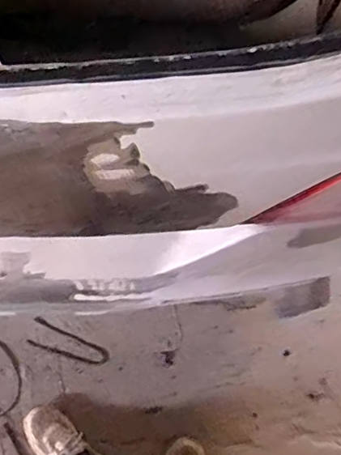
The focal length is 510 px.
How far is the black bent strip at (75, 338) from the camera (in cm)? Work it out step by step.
Edge pixels: (33, 320), (109, 358)
Real size ~ 23.1 cm
Size in the image = sqrt((109 - 33)**2 + (358 - 320)**2) = 85 px
Depth = focal length * real size / size in the image = 510 * 23.1 / 85 = 138.6 cm
